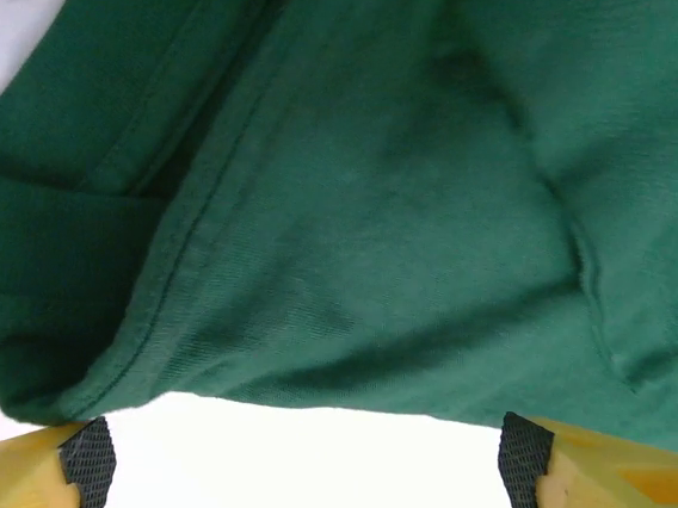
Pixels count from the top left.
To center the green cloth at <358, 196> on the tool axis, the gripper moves 13 millimetres right and 39 millimetres up.
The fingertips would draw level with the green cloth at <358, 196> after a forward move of 40 millimetres.
